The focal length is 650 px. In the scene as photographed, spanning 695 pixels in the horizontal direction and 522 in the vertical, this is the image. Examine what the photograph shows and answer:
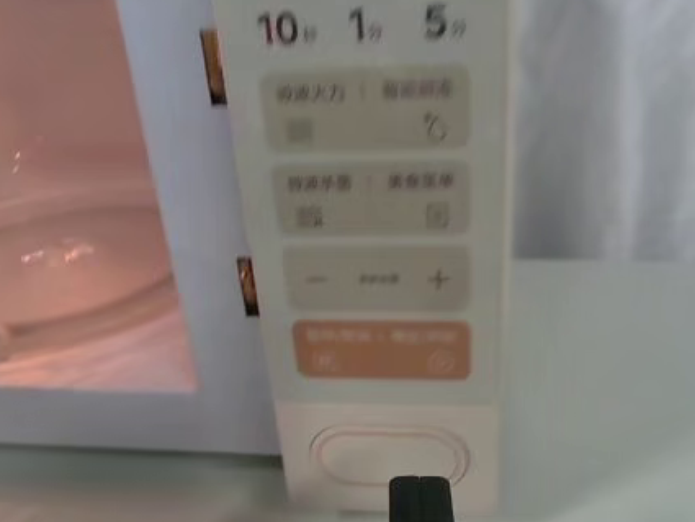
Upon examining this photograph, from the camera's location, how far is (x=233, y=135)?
0.627ft

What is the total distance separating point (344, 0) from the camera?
0.556 ft

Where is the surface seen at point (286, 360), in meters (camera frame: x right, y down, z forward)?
(-0.020, 0.034, 0.222)

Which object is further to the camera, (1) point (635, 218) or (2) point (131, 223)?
(1) point (635, 218)

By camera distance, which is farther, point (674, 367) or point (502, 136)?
point (674, 367)

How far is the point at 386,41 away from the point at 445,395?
0.382ft

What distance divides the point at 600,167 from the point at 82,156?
0.426 metres

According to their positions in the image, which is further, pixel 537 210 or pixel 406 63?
pixel 537 210

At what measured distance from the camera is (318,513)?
0.875 ft

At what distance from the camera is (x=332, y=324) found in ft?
0.698

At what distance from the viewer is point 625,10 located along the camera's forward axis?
467 mm

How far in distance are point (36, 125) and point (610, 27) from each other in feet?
1.505

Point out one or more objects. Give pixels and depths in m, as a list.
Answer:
- orange key [380,351]: 0.214 m
- plain cream button [391,455]: 0.234 m

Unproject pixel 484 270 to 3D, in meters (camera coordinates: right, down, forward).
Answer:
(0.042, 0.003, 0.197)

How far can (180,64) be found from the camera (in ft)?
0.608

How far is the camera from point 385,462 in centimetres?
23.6

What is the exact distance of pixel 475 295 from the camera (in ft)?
0.658

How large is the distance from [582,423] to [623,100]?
0.976 feet
